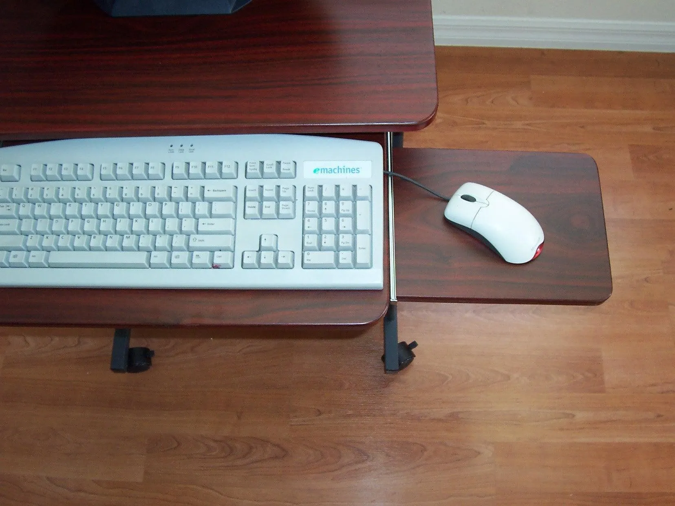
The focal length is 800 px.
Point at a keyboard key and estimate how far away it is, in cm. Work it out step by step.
Pixel: (99, 259)
Edges: (49, 259), (149, 259)
Apparent size = 149 - 49 = 100 px
Real size: about 10.9 cm
Depth = focal length * real size / apparent size = 800 * 10.9 / 100 = 87.2 cm
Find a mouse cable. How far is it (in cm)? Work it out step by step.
Pixel: (416, 184)
Edges: (382, 170), (449, 200)
Apparent size = sqrt((449 - 382)^2 + (200 - 170)^2) = 73 px
Real size: about 8.4 cm
Depth = focal length * real size / apparent size = 800 * 8.4 / 73 = 92.1 cm
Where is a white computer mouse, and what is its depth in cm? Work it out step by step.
Pixel: (496, 222)
Edges: (453, 194), (541, 251)
Apparent size = sqrt((541 - 453)^2 + (251 - 194)^2) = 105 px
Real size: about 11.5 cm
Depth = focal length * real size / apparent size = 800 * 11.5 / 105 = 87.6 cm
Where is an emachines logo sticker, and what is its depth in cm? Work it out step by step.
Pixel: (338, 168)
Edges: (302, 170), (372, 168)
Apparent size = sqrt((372 - 302)^2 + (170 - 168)^2) = 70 px
Real size: about 7.7 cm
Depth = focal length * real size / apparent size = 800 * 7.7 / 70 = 88.0 cm
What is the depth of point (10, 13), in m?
0.940
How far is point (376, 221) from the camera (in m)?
0.871
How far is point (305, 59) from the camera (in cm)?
90.1
